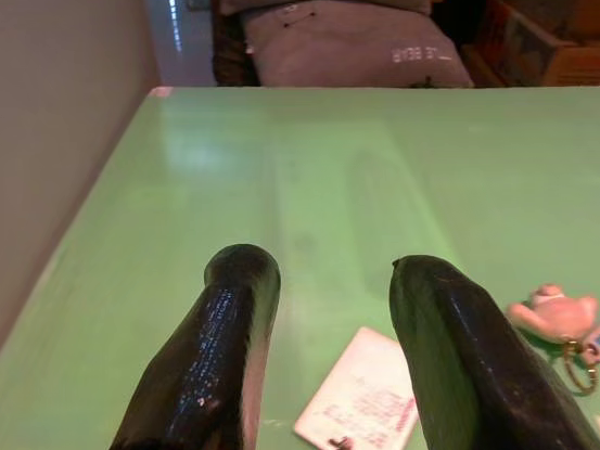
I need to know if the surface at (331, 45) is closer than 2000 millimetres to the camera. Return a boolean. True
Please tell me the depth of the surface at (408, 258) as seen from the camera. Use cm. The camera is 10.0 centimetres from the surface at (408, 258).
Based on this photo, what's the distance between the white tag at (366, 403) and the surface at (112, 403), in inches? I'd say 5.7 inches.
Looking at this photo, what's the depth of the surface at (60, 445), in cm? I'd say 23.4 centimetres.
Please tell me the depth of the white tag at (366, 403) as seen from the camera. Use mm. Around 248 millimetres.
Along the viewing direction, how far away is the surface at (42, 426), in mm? Around 241 millimetres.
